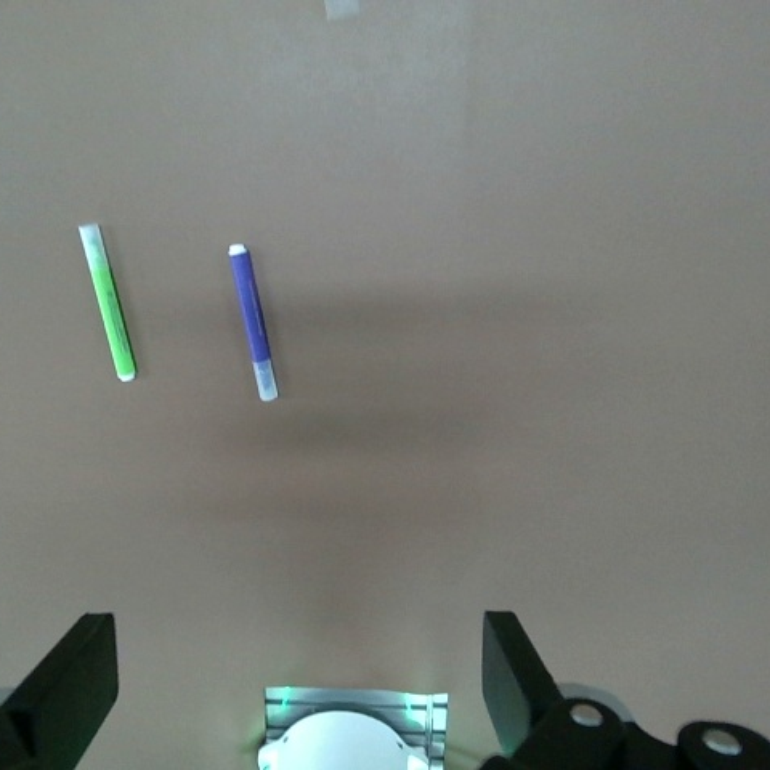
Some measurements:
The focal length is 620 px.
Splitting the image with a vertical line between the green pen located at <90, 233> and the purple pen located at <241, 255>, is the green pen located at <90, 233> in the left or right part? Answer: left
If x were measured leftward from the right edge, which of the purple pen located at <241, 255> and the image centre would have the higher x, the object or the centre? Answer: the object
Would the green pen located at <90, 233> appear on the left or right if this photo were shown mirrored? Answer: right
